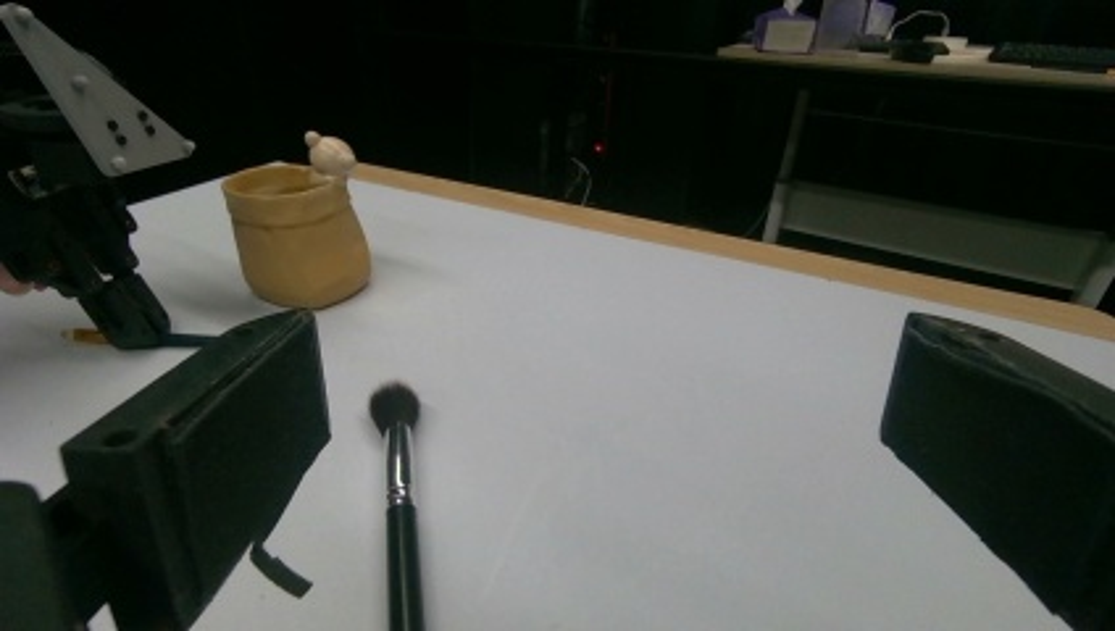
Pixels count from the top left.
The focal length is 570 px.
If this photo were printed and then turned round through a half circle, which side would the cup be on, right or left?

Right.

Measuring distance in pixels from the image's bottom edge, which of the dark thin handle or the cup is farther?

The cup.

